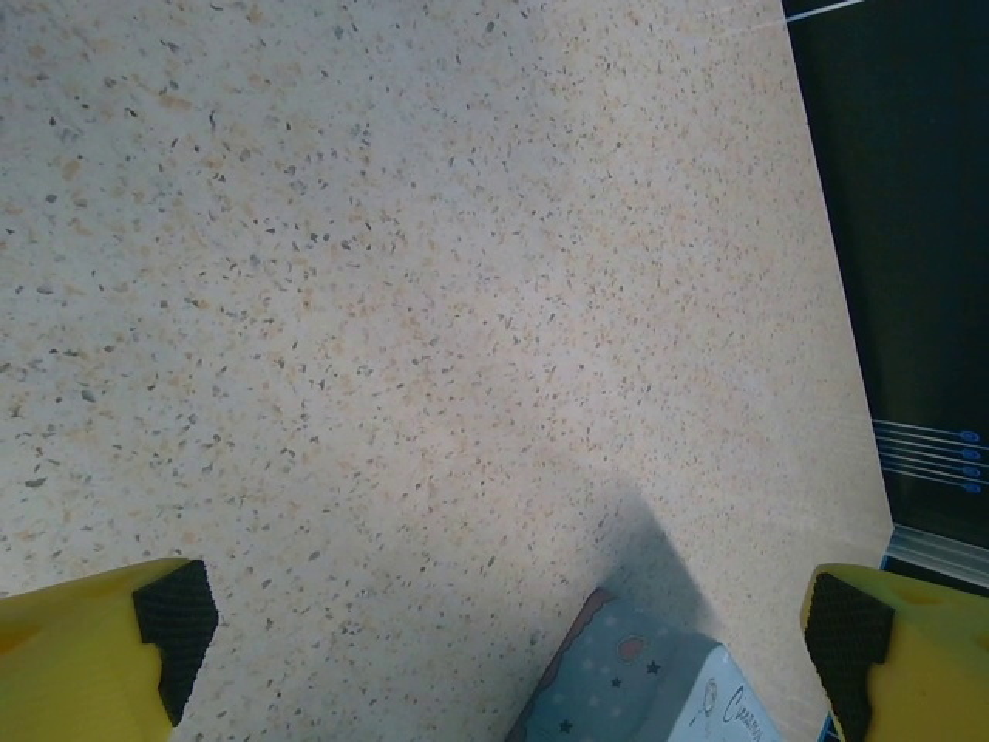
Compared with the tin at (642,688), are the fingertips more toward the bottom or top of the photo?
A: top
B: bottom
A
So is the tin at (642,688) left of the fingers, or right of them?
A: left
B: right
B
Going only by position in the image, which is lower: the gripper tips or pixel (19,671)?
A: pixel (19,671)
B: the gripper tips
A
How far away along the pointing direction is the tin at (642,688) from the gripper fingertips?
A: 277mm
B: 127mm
B
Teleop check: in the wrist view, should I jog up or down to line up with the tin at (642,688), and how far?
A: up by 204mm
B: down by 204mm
B
